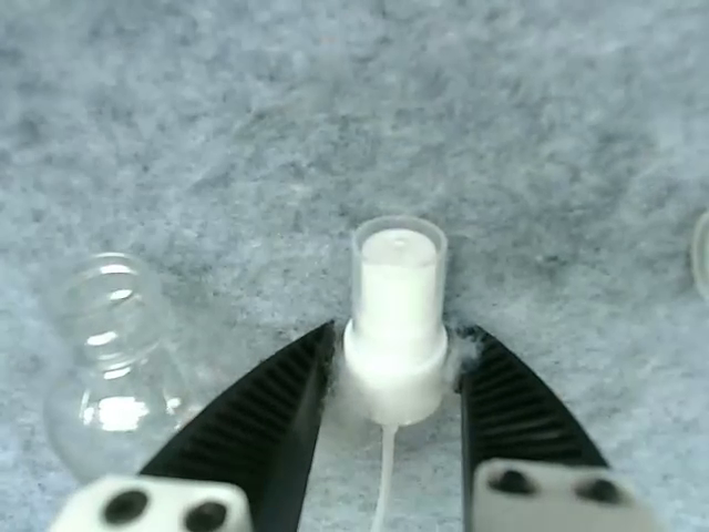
* **depth at the spot at pixel (246, 166):** 91 mm
* **greater camera distance (the spot at pixel (57, 323), the spot at pixel (301, 130)):** the spot at pixel (57, 323)
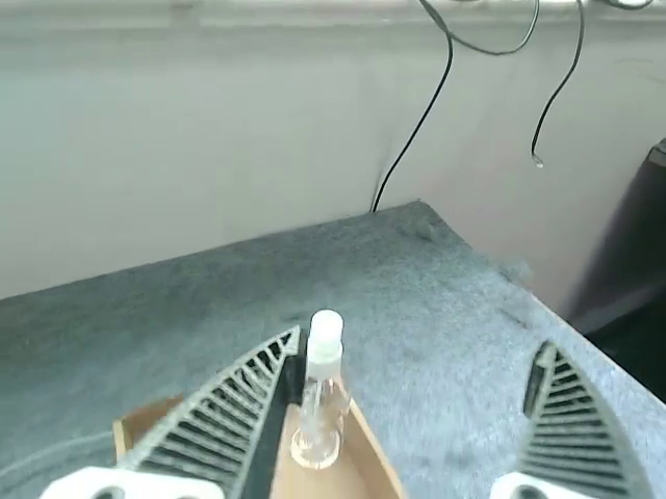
* **depth at the spot at pixel (112, 284):** 470 mm
* **greater camera distance (the spot at pixel (266, 321), the spot at pixel (534, 241)):** the spot at pixel (534, 241)
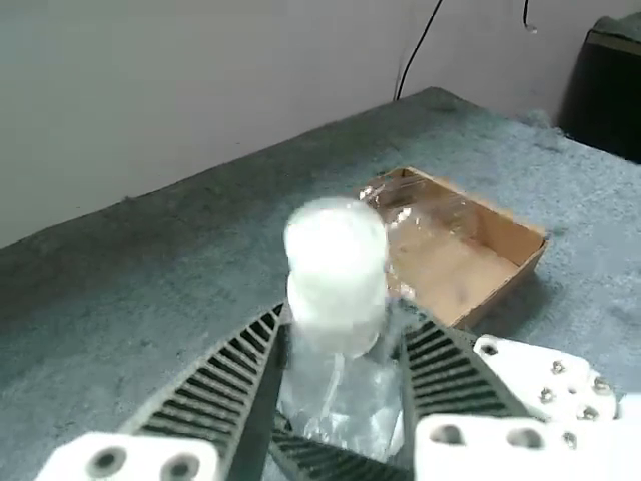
* **depth at the spot at pixel (557, 313):** 357 mm
* **greater camera distance (the spot at pixel (597, 51), the spot at pixel (240, 265)):** the spot at pixel (597, 51)
